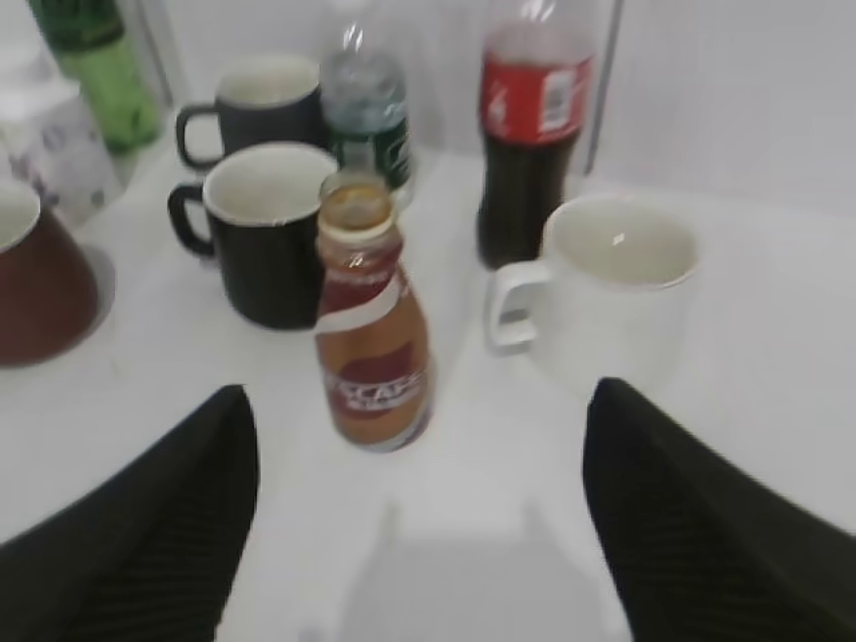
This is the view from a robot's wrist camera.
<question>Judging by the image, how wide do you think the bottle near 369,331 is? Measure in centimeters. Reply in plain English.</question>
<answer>The bottle near 369,331 measures 4.0 cm across.</answer>
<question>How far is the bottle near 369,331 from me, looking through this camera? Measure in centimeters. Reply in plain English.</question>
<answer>The bottle near 369,331 lies at roughly 25.0 cm from the camera.</answer>
